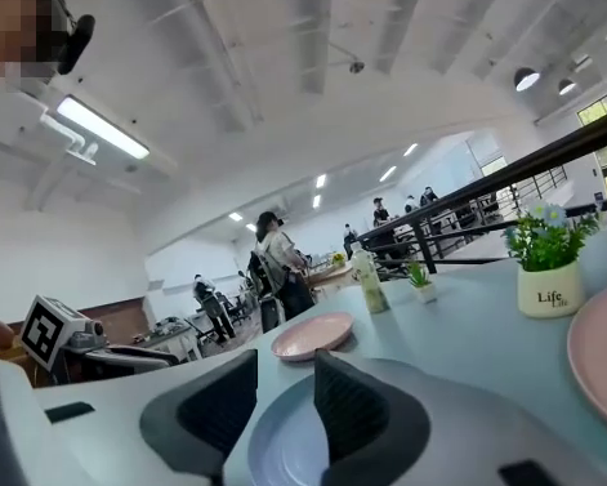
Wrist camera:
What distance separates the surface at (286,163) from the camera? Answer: approximately 293 centimetres
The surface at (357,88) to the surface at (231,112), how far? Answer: approximately 227 centimetres
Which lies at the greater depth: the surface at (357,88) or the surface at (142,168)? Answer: the surface at (357,88)
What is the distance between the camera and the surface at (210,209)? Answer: approximately 287 centimetres
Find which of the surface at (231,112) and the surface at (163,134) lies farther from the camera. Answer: the surface at (231,112)
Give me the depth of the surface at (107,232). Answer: approximately 222 centimetres
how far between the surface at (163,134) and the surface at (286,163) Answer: approximately 188 centimetres
